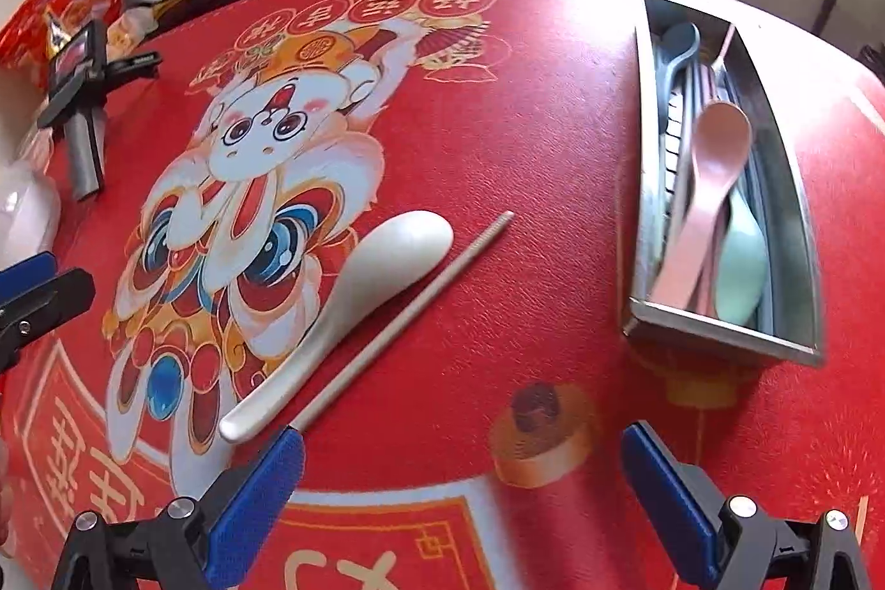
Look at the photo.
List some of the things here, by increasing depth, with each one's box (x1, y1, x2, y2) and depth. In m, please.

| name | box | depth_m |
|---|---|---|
| mint green spoon | [714, 184, 768, 326] | 0.148 |
| pink spoon | [651, 102, 752, 309] | 0.171 |
| white spoon | [219, 211, 453, 443] | 0.175 |
| blue-gray spoon | [656, 22, 700, 133] | 0.209 |

